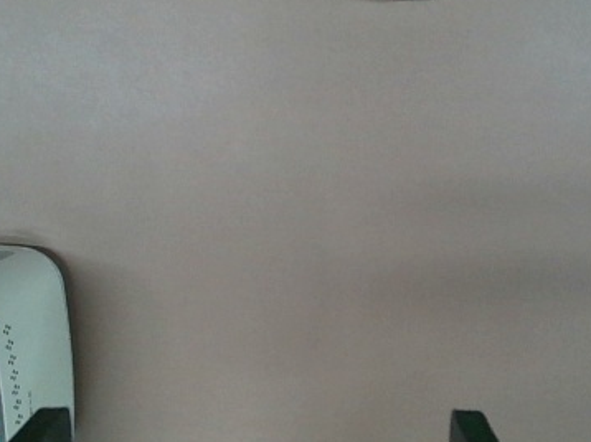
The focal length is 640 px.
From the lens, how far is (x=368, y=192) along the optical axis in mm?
661

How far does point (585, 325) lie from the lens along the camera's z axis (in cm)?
68.1

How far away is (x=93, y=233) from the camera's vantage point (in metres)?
0.673

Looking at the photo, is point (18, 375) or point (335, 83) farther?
point (335, 83)

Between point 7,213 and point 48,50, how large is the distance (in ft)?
0.576

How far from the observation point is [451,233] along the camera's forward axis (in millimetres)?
666

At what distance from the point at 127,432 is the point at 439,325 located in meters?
0.361

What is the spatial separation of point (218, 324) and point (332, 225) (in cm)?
16.2

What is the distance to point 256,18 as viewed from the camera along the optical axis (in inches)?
24.97

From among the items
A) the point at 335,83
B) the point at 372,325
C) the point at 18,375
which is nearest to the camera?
the point at 18,375

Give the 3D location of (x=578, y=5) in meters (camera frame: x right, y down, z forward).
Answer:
(0.282, -0.215, 0.627)

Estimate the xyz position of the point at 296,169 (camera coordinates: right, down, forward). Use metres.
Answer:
(0.001, -0.054, 0.658)

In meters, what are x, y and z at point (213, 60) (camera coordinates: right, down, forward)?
(-0.082, -0.162, 0.641)

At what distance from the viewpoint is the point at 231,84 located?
0.645 meters

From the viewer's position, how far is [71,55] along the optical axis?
0.643m

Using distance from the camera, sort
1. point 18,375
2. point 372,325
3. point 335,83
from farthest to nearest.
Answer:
point 372,325 → point 335,83 → point 18,375

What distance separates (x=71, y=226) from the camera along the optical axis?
67.3 cm

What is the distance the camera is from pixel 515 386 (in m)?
0.694

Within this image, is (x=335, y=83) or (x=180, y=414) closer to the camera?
(x=335, y=83)

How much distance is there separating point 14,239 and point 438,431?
50.1 cm

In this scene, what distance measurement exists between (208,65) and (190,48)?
24mm

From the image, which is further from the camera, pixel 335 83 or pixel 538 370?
pixel 538 370
